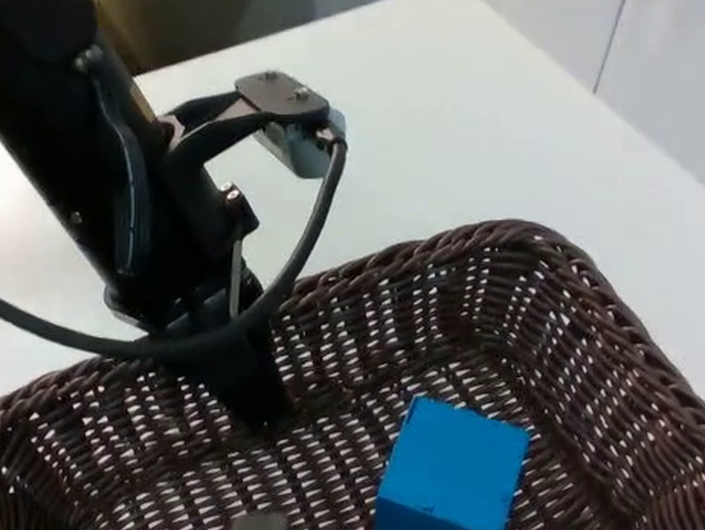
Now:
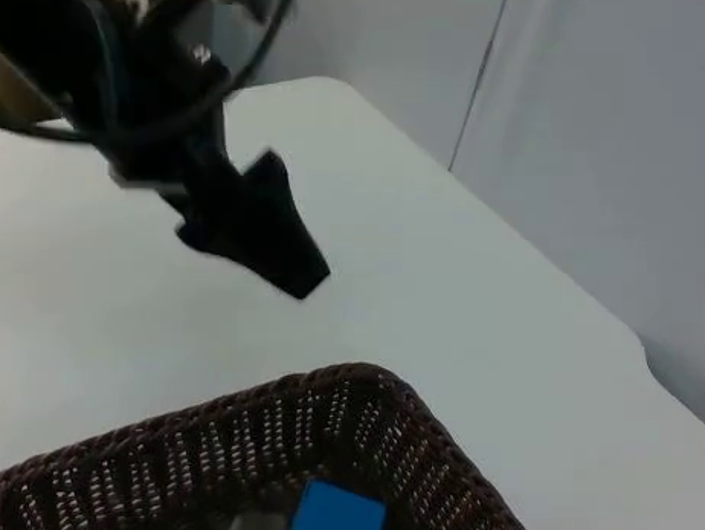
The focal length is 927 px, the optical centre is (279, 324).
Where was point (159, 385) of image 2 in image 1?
hidden
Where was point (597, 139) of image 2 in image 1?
out of view
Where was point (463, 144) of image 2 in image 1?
[610, 59]
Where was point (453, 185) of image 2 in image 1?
[600, 108]
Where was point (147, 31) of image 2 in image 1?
moved
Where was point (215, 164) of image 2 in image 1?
moved
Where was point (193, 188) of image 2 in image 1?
moved
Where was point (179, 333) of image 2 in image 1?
hidden
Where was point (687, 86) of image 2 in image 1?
out of view
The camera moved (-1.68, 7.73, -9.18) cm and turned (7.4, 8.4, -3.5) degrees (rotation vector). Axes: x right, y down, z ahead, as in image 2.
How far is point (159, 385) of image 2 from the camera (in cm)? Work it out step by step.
In image 1: hidden, so can't triangulate
Depth by eye: about 69.3 cm
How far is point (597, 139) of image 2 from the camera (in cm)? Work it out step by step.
In image 1: out of view, so can't triangulate
Depth by eye: about 80.4 cm
